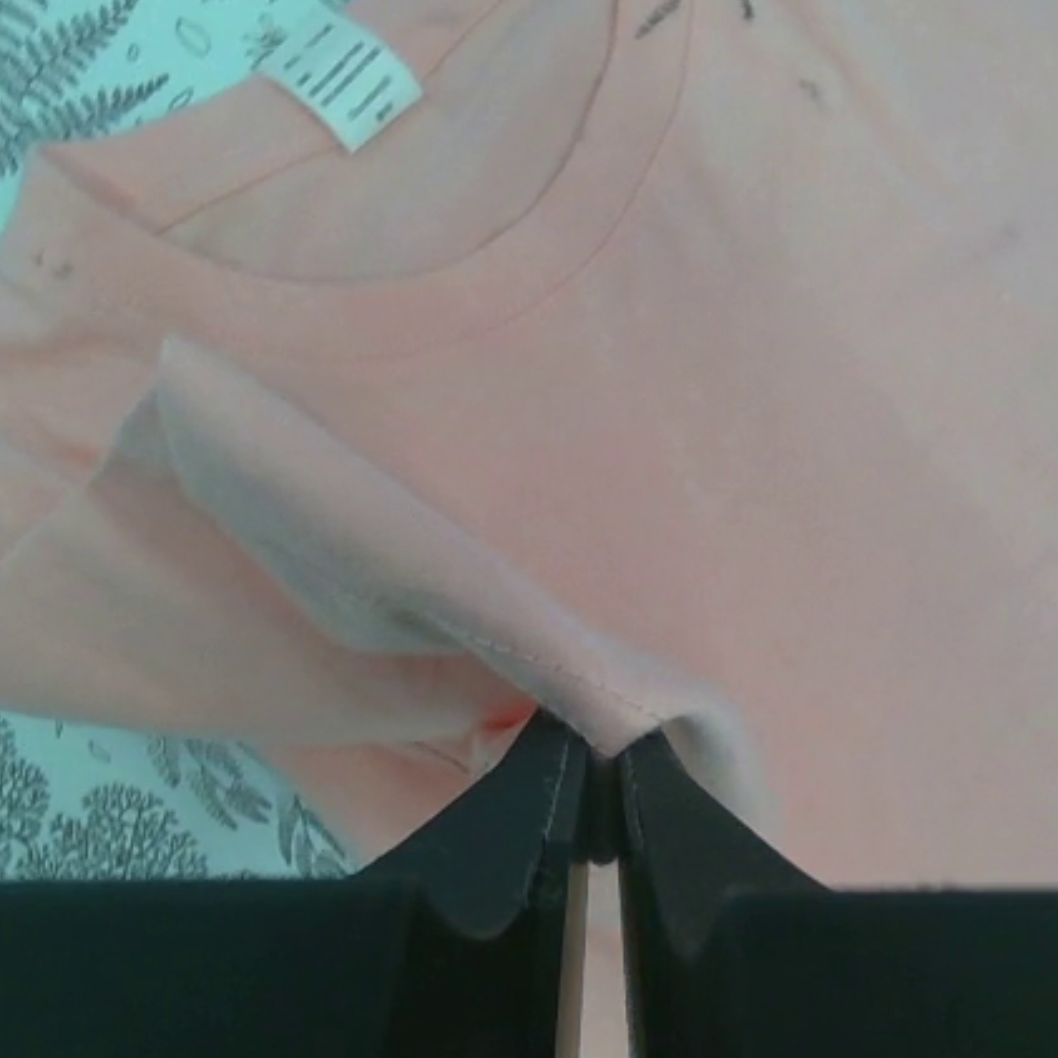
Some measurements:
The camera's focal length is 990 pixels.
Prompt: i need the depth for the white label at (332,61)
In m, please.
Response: I'd say 0.253 meters.

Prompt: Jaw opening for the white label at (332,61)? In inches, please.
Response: I'd estimate 1.3 inches.

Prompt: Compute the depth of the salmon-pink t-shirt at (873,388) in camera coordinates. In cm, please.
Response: Around 27.4 centimeters.

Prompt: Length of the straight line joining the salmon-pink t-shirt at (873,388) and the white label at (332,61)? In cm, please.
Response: It's about 16.7 centimeters.

